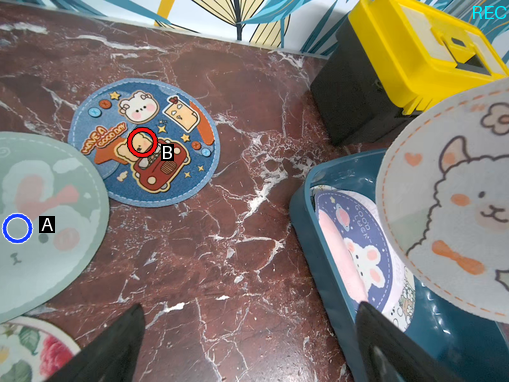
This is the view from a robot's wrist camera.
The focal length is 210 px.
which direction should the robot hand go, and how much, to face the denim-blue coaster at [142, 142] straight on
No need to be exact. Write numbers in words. one hundred forty millimetres left; thirteen millimetres up
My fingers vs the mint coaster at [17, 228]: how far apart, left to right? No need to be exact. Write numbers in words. two hundred twenty-four millimetres left
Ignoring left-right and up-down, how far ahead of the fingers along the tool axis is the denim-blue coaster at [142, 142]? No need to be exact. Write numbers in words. two hundred fifteen millimetres
